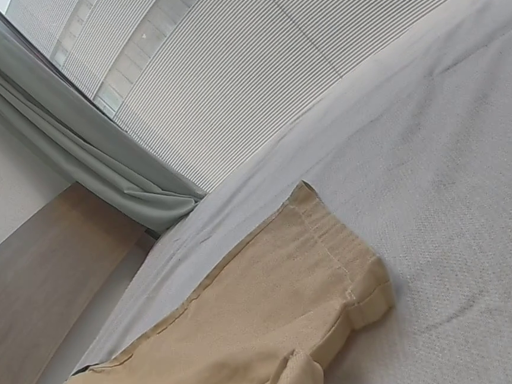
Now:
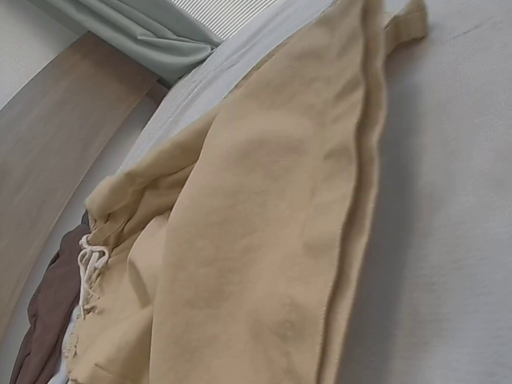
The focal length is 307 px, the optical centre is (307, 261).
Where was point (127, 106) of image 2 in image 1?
[114, 258]
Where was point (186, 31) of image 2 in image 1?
[171, 185]
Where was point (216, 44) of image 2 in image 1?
[200, 197]
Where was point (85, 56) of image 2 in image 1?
[73, 206]
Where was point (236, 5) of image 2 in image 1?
[217, 159]
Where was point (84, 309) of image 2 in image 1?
out of view
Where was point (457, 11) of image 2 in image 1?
[431, 260]
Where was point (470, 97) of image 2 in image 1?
out of view
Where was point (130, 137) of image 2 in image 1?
[117, 289]
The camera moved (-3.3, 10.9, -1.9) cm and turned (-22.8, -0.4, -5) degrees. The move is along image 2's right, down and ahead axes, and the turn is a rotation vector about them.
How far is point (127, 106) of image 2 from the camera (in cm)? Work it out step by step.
Same point in image 1: (114, 258)
Lens distortion: too large to triangulate
Estimated depth: about 105.3 cm
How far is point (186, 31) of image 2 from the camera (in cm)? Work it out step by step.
Same point in image 1: (171, 185)
Lens distortion: too large to triangulate
Estimated depth: about 98.4 cm
